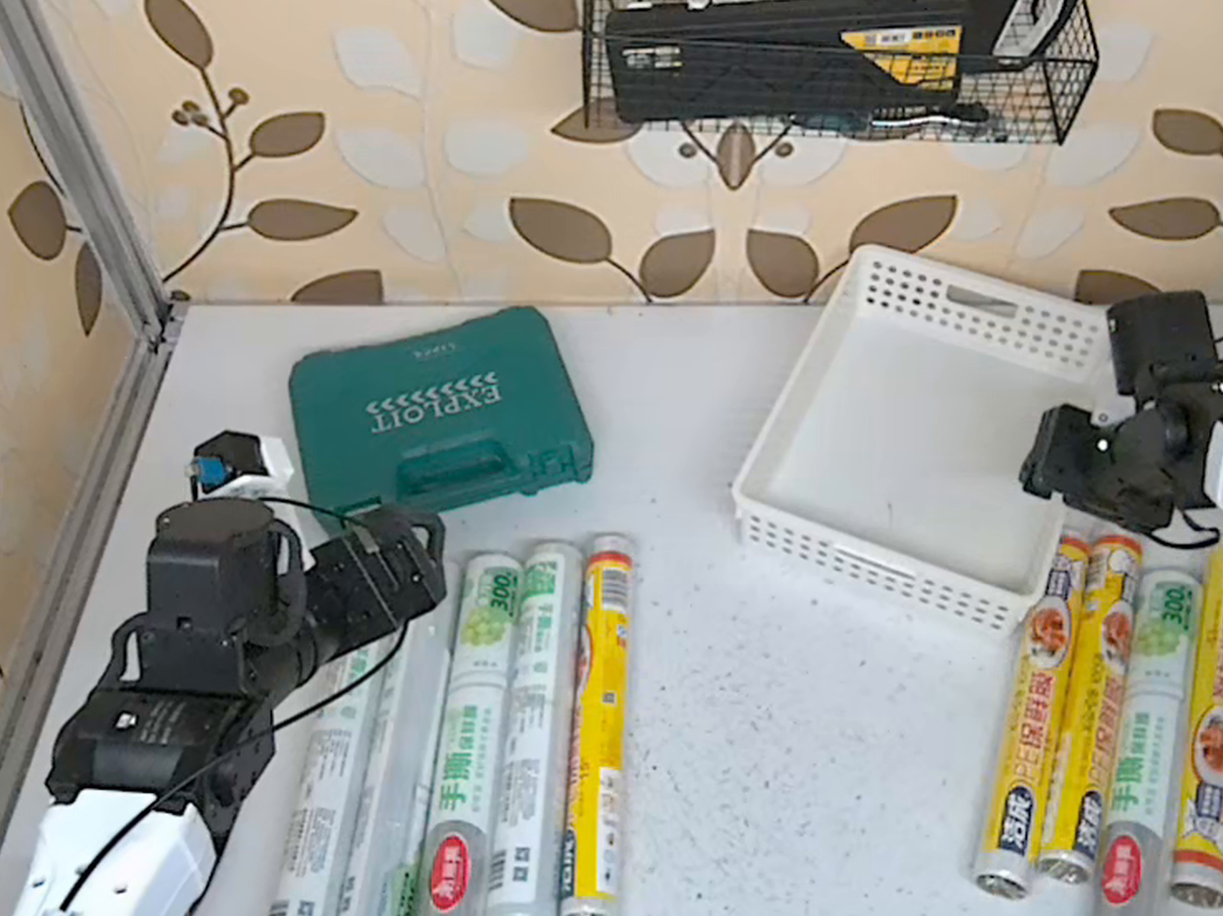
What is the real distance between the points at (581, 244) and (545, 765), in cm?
53.5
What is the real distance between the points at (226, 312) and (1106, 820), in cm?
92.9
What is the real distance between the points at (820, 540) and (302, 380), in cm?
49.4
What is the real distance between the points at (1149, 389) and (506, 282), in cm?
67.4
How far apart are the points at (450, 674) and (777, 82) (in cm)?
50.4
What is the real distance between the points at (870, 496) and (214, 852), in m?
0.667
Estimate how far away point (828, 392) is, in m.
1.155
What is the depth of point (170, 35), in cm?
103.1
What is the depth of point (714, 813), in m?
0.905
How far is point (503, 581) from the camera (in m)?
0.981
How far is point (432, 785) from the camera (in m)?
0.881
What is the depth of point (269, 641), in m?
0.640
